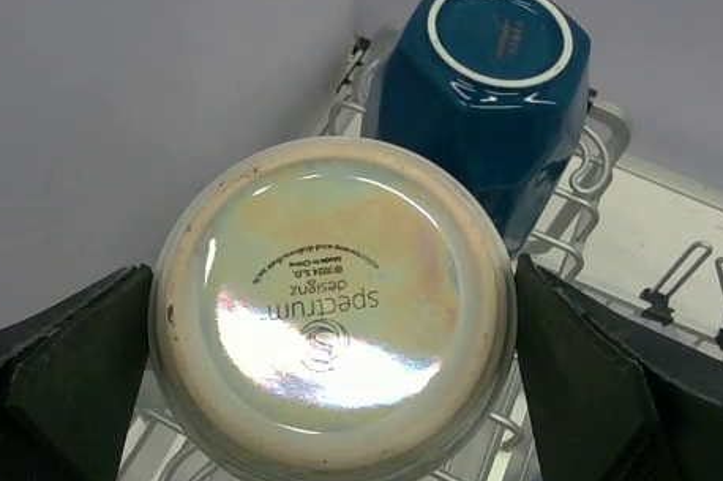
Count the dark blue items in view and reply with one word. One
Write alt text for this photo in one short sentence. A gripper holds a glossy pale piece of dishware, base facing up, above a wire rack with a blue piece behind it.
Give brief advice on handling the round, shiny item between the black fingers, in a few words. Grip gently; it could chip.
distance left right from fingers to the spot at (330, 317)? Right 1 millimetre
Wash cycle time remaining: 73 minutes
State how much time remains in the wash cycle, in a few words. 73 minutes
